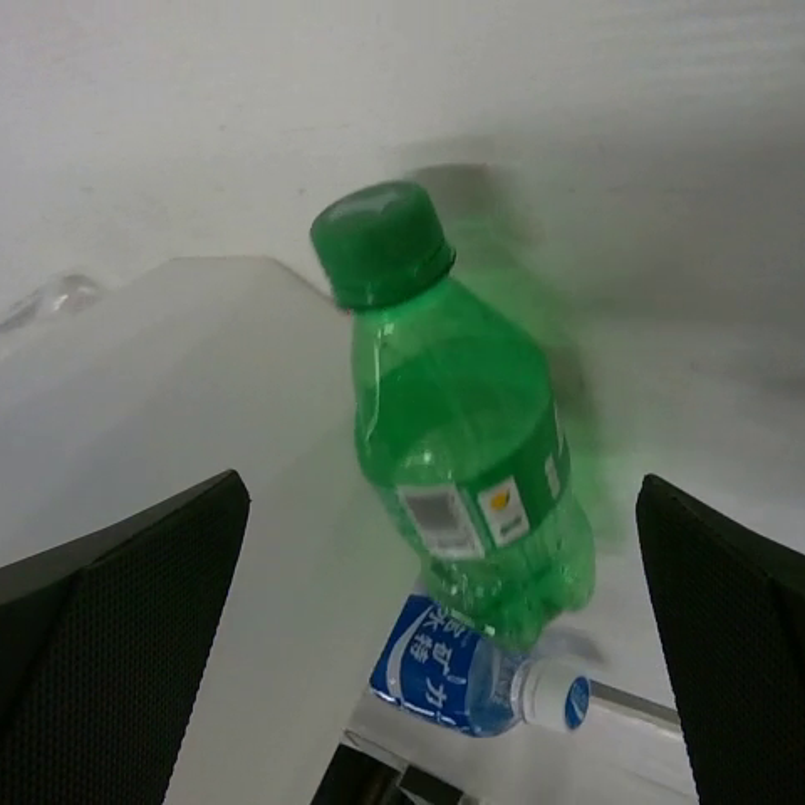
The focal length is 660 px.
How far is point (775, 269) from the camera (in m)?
0.148
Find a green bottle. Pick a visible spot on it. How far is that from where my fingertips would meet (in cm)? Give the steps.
Where the fingertips would meet: at (440, 485), depth ≈ 14.9 cm
Green bottle: at (470, 453), depth ≈ 17.1 cm
Forward = object depth − fingertip depth = 17.1 − 14.9 = 2.2 cm
Right of the fingertips ≈ 0.7 cm
Down from the fingertips ≈ -0.6 cm
Straight-line distance = √(forward² + right² + down²) = √(2.2² + 0.7² + (-0.6)²) = 2.4 cm
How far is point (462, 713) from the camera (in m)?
0.325
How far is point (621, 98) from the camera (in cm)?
13.8
